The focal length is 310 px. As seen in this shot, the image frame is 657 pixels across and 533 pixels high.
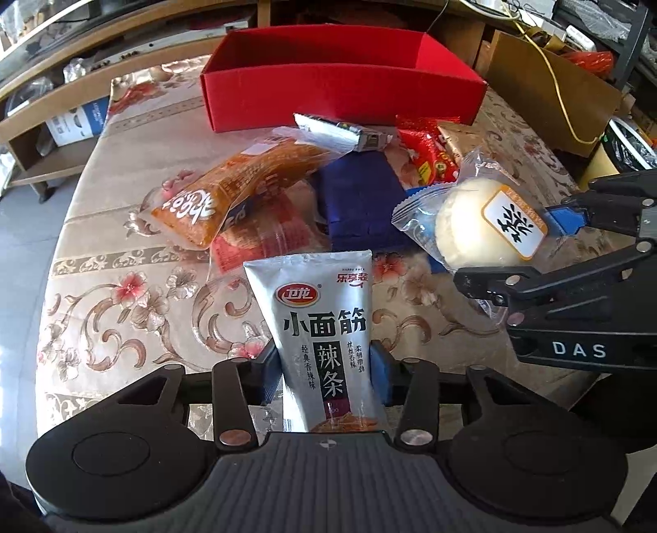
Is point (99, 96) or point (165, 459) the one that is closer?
point (165, 459)

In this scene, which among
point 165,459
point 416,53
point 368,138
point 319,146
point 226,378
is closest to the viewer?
point 165,459

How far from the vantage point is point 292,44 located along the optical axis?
33.2 cm

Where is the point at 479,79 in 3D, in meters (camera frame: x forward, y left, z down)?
(0.245, -0.159, -0.207)

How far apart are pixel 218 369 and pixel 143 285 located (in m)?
0.131

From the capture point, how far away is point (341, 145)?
195 millimetres

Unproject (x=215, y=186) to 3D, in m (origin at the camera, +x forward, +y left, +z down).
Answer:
(0.157, 0.062, -0.050)

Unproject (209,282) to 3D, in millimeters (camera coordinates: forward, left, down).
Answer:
(189, 77, 4)

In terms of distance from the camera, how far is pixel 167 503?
0.037 meters

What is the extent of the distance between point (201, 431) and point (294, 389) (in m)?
0.069

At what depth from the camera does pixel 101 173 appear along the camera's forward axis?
240 millimetres

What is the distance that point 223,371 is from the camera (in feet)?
0.299

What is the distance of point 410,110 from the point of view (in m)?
0.271

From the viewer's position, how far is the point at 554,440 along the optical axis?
0.159 ft

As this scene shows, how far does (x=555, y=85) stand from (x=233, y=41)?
59.5 centimetres

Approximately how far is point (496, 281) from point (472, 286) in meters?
0.018

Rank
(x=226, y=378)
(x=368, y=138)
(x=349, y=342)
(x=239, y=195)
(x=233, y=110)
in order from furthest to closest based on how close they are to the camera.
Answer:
1. (x=233, y=110)
2. (x=368, y=138)
3. (x=239, y=195)
4. (x=349, y=342)
5. (x=226, y=378)

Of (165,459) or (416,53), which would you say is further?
(416,53)

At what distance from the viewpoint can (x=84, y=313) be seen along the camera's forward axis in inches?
6.61

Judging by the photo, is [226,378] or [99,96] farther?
[99,96]

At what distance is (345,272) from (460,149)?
17.3cm

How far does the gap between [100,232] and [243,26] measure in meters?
0.401

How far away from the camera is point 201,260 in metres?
0.196
